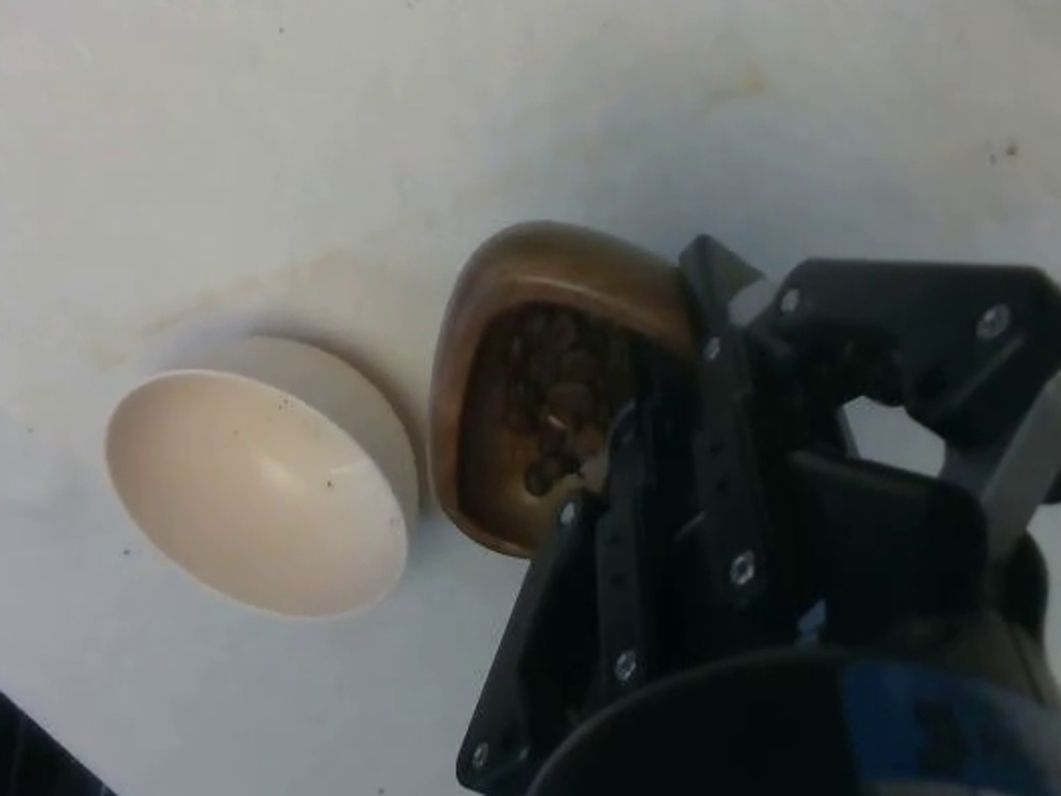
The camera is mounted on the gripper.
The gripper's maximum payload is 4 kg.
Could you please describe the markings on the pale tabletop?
Faint stains and small dark specks
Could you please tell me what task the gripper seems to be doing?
Picking up or moving small items between bowls
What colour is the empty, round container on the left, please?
Cream or off-white
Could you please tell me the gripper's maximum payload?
4 kg
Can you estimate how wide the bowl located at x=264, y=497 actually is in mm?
~115 millimetres
